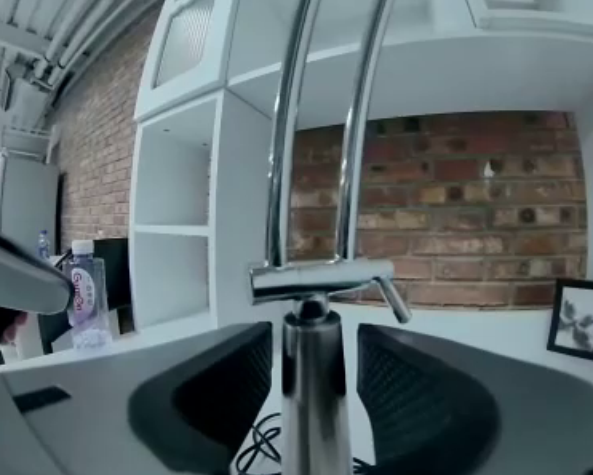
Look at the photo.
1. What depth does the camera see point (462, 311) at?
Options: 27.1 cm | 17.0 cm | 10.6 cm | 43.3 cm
43.3 cm
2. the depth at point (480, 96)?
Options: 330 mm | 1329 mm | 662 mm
330 mm
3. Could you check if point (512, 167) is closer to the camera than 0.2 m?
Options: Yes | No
No
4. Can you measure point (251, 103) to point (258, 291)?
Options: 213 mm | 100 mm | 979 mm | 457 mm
457 mm
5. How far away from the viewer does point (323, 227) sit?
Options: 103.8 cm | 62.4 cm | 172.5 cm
62.4 cm
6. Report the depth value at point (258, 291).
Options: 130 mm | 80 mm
80 mm
